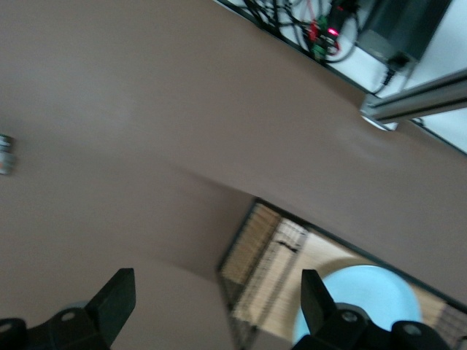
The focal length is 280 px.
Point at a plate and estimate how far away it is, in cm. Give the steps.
Location: (372, 295)
Edges: (335, 271), (421, 319)
Size in the image = sqrt((421 - 335)^2 + (319 - 271)^2) = 98 px
Real size ≈ 14.6 cm
Distance = focal length * real size / size in the image = 280 * 14.6 / 98 = 41.7 cm
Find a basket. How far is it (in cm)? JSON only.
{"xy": [266, 266], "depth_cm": 38.4}
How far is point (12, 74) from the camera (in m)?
0.469
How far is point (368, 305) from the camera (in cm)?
40.3
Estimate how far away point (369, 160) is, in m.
0.565
